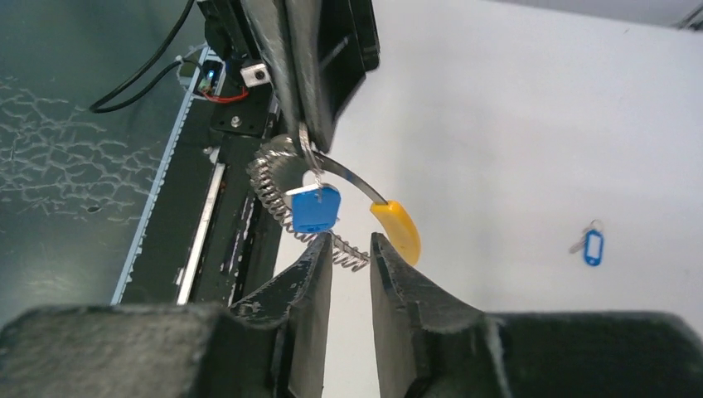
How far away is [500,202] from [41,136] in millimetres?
601

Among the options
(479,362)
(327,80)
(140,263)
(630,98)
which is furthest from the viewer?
(630,98)

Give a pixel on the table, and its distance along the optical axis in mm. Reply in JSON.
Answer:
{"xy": [591, 245], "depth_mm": 457}

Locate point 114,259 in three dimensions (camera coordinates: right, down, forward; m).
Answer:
(-0.275, 0.069, 0.404)

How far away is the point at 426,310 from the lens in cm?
7.3

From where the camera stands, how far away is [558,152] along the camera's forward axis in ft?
1.674

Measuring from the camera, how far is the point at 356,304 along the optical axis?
0.410m

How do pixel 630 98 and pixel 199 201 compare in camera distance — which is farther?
pixel 630 98

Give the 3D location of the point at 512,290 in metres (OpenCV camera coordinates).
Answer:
(0.192, 0.111, 0.430)

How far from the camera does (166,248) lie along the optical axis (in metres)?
0.413

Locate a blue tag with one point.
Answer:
(313, 208)

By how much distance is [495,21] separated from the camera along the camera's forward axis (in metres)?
0.599

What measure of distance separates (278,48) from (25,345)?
0.425 ft

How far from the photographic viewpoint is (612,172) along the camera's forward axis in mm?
503

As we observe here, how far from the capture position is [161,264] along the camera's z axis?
0.406 meters

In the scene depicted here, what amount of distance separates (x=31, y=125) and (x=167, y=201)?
21.4cm

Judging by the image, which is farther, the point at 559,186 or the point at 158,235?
the point at 559,186

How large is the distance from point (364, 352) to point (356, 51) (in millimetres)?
321

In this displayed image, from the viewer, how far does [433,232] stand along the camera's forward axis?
0.450 metres
